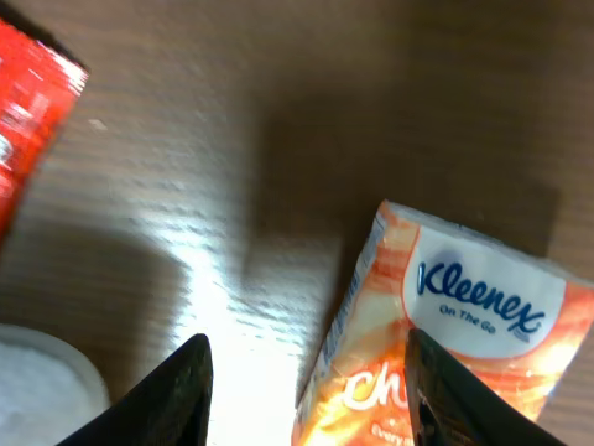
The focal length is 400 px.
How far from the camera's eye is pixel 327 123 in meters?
0.106

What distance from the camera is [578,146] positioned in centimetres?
10.6

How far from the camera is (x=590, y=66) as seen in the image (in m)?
0.102

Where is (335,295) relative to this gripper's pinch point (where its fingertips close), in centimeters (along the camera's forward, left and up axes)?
(2.2, -1.0, 1.3)

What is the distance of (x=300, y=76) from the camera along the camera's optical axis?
10.3 cm

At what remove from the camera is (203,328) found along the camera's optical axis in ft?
0.393

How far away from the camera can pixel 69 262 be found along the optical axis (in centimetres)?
11.5

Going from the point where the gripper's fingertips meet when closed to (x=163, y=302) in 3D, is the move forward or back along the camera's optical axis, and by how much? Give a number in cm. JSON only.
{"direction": "forward", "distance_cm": 2.3}

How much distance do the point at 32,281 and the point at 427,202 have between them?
11.5 cm

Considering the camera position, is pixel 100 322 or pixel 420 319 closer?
pixel 420 319

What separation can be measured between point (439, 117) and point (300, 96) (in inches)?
1.46

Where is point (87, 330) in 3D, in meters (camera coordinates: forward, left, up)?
(0.120, 0.063, -0.032)

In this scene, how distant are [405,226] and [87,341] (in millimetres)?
99

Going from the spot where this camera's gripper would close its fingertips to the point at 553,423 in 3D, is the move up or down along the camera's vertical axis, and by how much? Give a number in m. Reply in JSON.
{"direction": "down", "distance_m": 0.030}

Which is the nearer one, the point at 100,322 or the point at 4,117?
the point at 4,117

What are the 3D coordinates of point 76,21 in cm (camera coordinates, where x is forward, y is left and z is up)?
(10.0, 5.5, 5.0)

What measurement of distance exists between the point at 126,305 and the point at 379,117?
0.089 meters

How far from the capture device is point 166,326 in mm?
120

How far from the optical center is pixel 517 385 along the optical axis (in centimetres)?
9.8

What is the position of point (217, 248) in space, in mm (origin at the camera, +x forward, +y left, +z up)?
(114, 22, -7)

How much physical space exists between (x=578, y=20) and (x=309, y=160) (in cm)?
7.6

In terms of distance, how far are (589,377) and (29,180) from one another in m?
0.175

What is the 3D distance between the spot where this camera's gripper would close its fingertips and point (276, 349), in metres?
0.027

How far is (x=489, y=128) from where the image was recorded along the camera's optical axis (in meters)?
0.105
